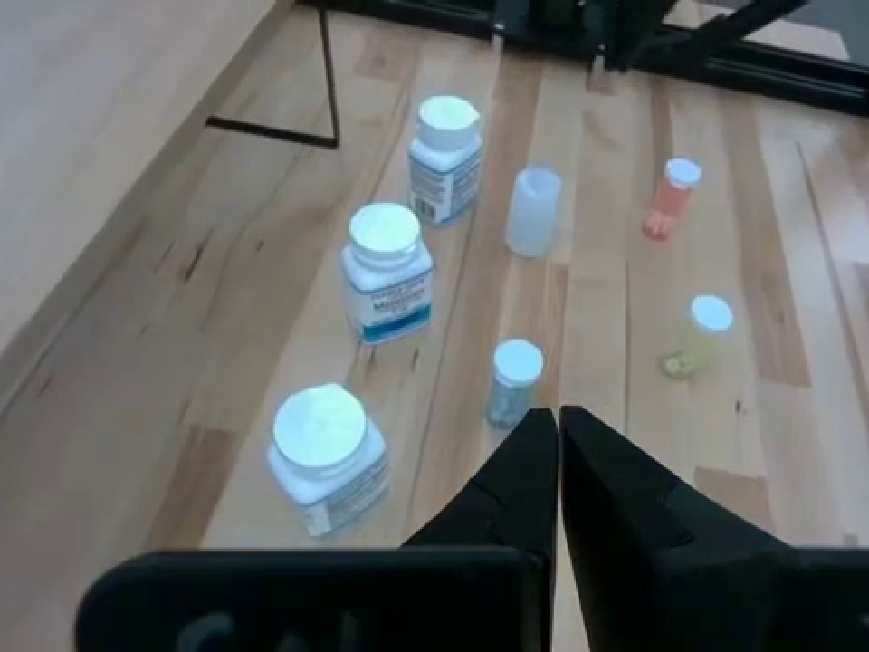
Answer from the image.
1. Planning a pinch grasp: is the small bottle seen at (384, 256) narrower than the 2 cm finger gap?
no
2. Planning a pinch grasp: is the white cap seen at (518, 361) narrower than the 4.9 cm finger gap?
yes
3. What distance separates the small bottle seen at (384, 256) from the white cap seen at (518, 361), in cm? Just the number.
9.2
4. The white cap seen at (518, 361) is how far from the camera, in cm? Just the number.
31.5
